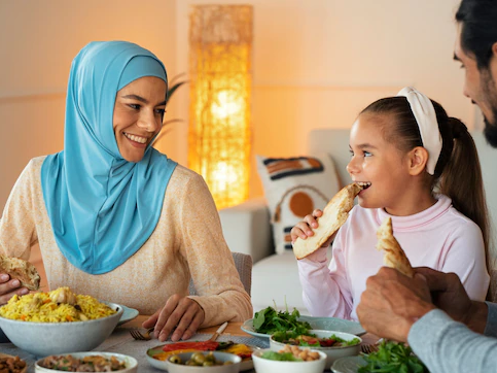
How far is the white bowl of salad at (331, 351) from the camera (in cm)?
150.1
